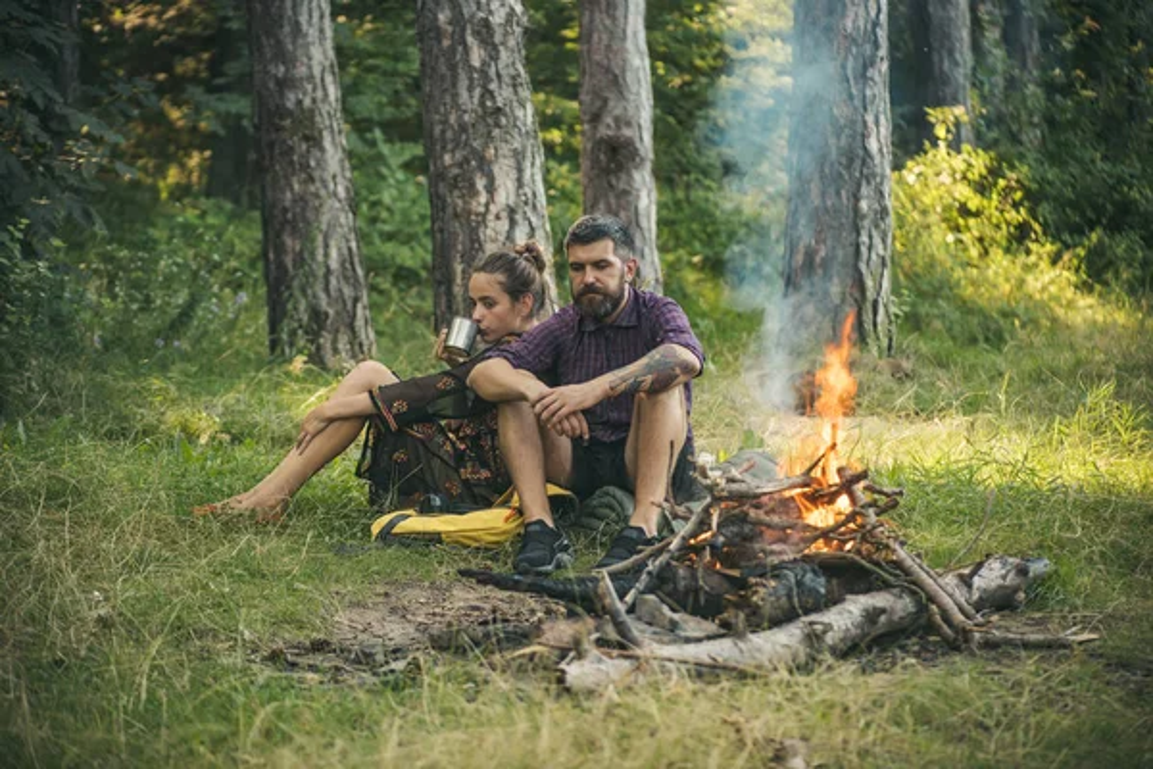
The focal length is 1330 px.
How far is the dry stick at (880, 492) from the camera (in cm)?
426.6
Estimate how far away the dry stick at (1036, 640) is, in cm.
398.8
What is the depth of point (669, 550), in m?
4.102
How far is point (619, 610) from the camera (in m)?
3.654
